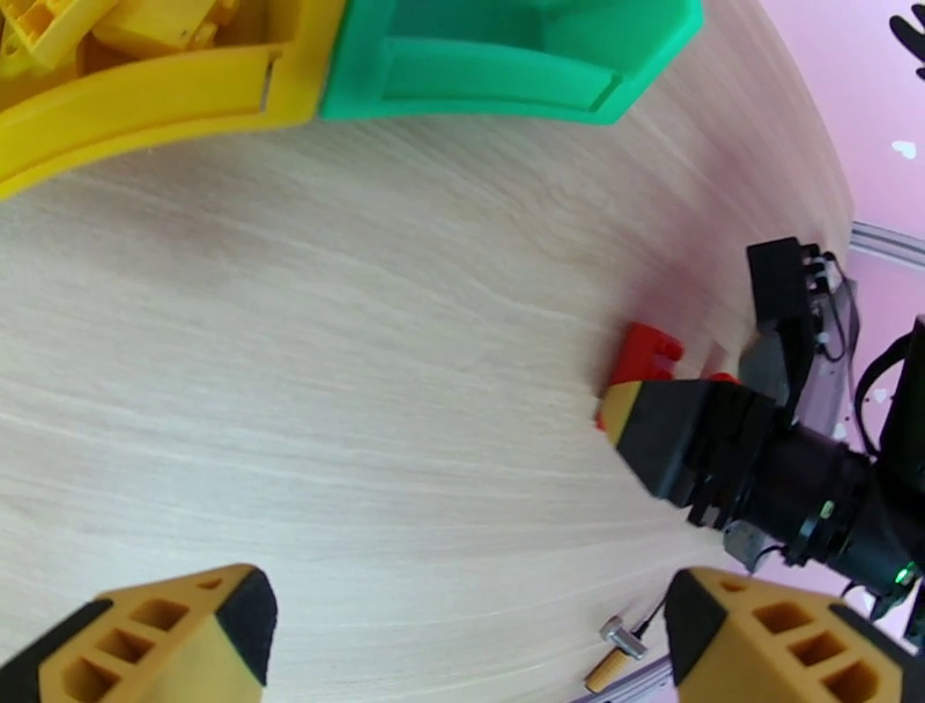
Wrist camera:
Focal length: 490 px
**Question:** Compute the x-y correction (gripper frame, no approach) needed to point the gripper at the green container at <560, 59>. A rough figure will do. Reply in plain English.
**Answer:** It needs 30 mm right and 111 mm up.

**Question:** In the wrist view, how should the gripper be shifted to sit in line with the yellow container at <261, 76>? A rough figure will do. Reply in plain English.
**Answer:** 54 mm left and 103 mm up to line up with the yellow container at <261, 76>.

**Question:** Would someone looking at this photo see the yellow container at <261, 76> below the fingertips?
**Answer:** No.

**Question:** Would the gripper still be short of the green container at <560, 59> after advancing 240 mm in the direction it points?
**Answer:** No.

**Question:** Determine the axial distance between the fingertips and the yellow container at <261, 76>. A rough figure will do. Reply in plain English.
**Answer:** 63 mm forward.

